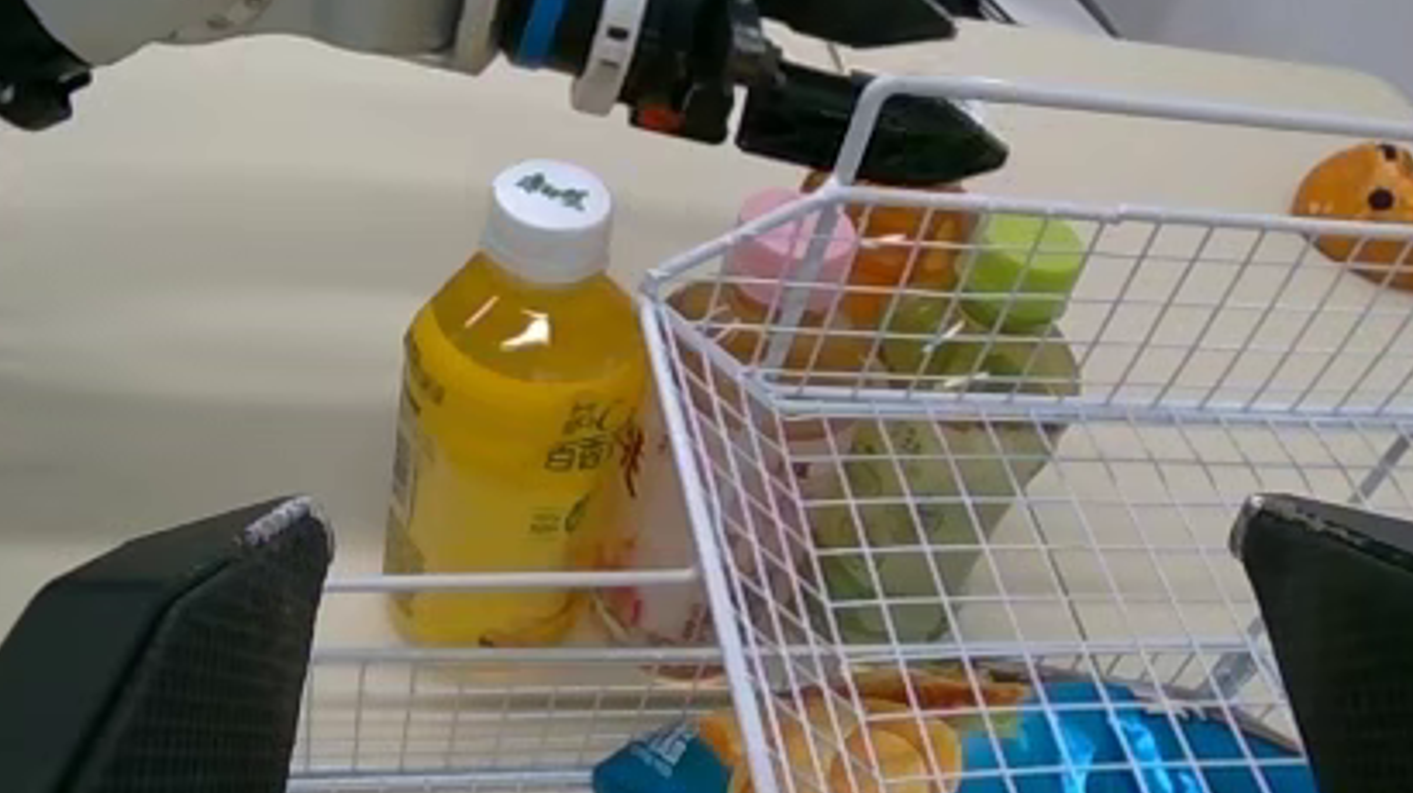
Let me know whether the white cap exceeds 65 millimetres in width.
No

